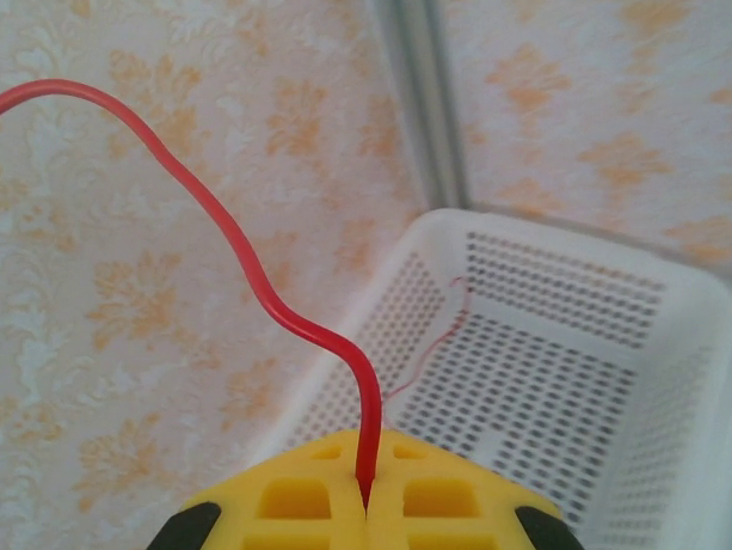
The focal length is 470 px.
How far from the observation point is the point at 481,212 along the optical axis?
0.479 metres

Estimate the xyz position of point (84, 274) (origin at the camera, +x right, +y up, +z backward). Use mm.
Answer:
(-128, 0, -211)

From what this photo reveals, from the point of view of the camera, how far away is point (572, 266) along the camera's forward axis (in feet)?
1.298

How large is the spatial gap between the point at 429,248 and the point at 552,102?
0.166 m

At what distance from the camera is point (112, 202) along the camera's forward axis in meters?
0.212

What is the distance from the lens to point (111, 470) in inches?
9.97

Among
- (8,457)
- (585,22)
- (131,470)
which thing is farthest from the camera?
(585,22)

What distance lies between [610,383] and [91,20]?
43.9 cm

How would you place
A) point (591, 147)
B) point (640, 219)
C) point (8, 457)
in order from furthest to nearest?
point (640, 219), point (591, 147), point (8, 457)

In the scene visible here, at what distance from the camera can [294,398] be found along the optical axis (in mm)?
374

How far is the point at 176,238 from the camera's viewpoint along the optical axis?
24.5cm

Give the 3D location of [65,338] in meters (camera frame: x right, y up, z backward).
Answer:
(-0.138, -0.029, -0.212)

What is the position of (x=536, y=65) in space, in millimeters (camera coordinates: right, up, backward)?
(118, 145, -326)

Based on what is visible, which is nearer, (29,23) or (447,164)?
(29,23)

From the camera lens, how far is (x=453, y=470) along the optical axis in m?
0.073

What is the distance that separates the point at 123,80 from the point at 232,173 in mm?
74

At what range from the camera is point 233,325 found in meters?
0.298

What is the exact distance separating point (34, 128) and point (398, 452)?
18.7 cm

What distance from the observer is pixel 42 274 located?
7.72 inches

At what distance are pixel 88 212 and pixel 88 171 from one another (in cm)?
1.8

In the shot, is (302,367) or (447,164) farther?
(447,164)

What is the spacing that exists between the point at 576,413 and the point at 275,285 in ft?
0.916
